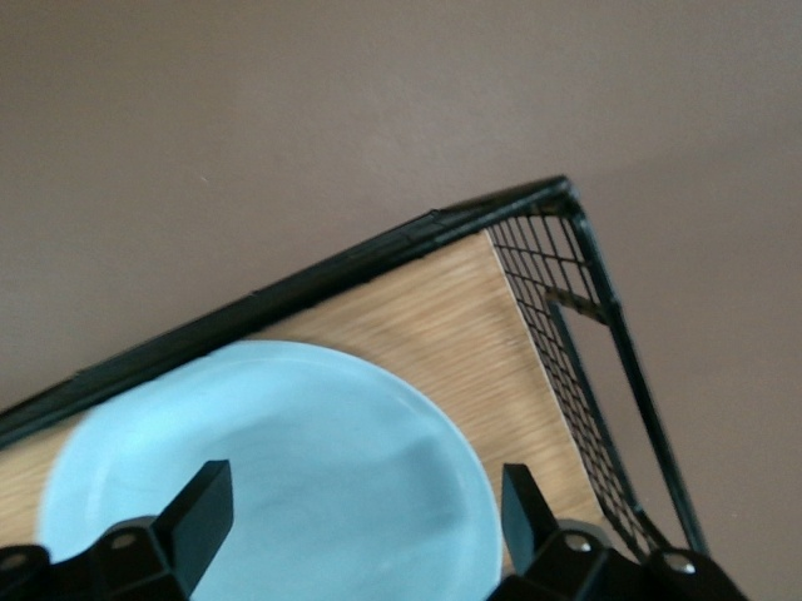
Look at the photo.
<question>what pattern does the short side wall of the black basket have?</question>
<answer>It has a grid of black wire mesh.</answer>
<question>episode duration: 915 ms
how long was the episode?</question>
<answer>The episode was 915 ms long.</answer>
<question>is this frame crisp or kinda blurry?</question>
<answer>It's kinda blurry, with soft edges on most things.</answer>
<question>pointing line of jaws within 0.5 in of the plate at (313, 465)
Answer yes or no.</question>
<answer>no</answer>
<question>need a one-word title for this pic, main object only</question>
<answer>Plate</answer>
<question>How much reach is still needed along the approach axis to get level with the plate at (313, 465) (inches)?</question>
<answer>~1.8 in</answer>
